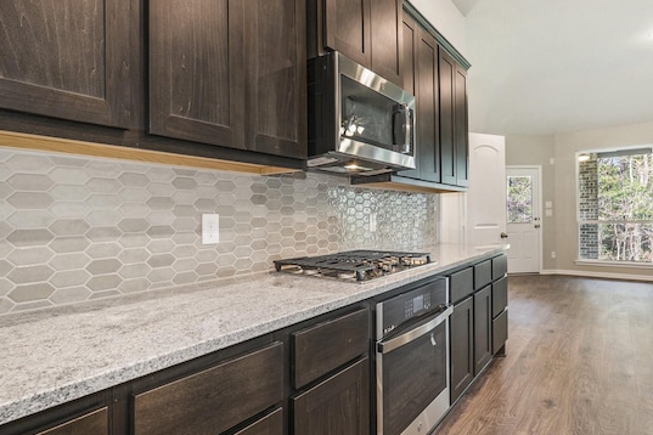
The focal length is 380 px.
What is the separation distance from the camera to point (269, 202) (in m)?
1.82

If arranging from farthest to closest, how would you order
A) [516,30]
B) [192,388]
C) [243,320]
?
[516,30], [243,320], [192,388]

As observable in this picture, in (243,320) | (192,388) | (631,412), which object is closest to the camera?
(192,388)

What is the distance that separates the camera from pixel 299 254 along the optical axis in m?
2.01

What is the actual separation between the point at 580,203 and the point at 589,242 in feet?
2.41

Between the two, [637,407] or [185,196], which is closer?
[185,196]

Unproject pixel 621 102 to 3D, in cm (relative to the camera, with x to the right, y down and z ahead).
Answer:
(462, -180, 590)

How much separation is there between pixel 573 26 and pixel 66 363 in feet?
16.4

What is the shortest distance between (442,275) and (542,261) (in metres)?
6.42

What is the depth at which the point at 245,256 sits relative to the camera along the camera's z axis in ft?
5.61

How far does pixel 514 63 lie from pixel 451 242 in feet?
9.27

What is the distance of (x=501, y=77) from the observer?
5255 mm

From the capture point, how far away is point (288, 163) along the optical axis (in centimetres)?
153

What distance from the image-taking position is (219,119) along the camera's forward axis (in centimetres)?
122

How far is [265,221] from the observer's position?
1.81 meters

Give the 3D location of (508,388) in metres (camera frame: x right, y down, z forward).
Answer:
(1.25, 1.17, 2.63)

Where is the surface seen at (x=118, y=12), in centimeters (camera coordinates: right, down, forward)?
(-54, -53, 97)

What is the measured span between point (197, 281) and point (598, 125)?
774 cm

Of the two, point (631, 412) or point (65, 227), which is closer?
point (65, 227)

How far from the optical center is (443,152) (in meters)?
2.91

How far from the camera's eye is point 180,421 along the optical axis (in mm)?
820

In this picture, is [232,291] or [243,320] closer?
[243,320]

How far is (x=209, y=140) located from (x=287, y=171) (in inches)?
21.9
